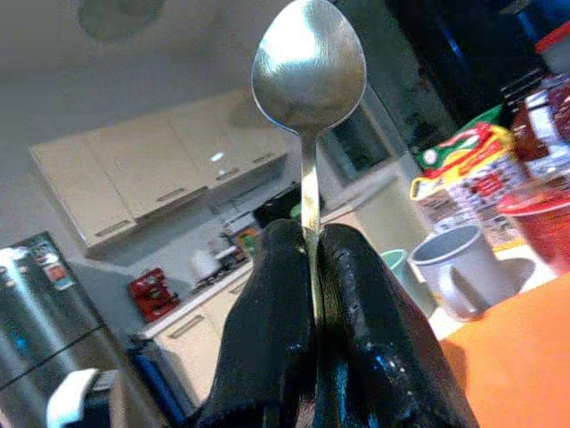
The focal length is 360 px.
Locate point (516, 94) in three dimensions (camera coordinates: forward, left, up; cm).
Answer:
(53.9, -34.5, 17.3)

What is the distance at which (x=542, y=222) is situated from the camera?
347 mm

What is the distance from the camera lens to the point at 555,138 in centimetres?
40.8

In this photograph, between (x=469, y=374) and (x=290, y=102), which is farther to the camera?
(x=469, y=374)

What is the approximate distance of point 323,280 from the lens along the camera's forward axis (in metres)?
0.082

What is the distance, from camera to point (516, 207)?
1.275 ft

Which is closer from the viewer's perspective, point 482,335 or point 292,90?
point 292,90

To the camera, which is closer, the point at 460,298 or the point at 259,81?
the point at 259,81

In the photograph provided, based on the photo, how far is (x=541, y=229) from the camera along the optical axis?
0.351 metres

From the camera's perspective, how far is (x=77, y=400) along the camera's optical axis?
0.607 ft

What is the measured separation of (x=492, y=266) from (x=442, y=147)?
0.259 m

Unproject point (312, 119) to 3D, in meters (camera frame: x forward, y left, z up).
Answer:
(0.123, -0.009, 0.031)

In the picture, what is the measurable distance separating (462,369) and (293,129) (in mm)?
281

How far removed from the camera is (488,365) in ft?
0.972

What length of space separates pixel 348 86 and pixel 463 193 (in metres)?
0.429

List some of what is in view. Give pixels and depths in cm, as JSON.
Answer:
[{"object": "silver spoon", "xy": [308, 66], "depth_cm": 12.6}]

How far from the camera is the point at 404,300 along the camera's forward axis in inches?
2.61

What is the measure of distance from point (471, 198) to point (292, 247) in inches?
18.94
